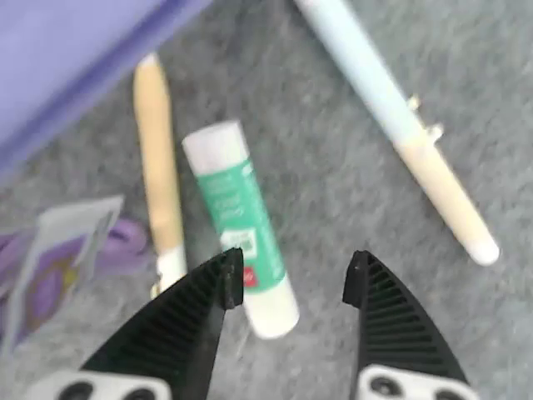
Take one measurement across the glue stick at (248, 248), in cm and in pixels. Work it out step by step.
Real size ≈ 9.0 cm
Opposite edges: (208, 126), (278, 336)
Size in the image = √((278 − 208)² + (336 − 126)²) = 221 px
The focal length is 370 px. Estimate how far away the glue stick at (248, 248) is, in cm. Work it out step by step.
Distance from the camera = focal length × real size / size in the image = 370 × 9.0 / 221 = 15.1 cm
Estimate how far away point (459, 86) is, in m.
0.15
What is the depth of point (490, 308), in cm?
18.3
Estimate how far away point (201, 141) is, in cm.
13.2
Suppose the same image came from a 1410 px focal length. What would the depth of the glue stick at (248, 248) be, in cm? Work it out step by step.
Distance from the camera = focal length × real size / size in the image = 1410 × 9.0 / 221 = 57.4 cm
